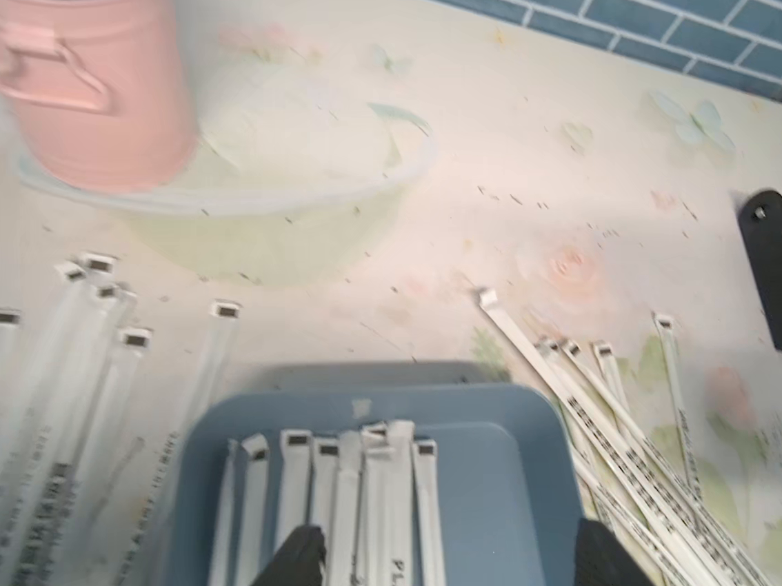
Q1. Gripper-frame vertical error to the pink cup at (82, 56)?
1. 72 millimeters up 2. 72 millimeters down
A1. 1.

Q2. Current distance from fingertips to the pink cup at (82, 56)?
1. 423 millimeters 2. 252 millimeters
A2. 2.

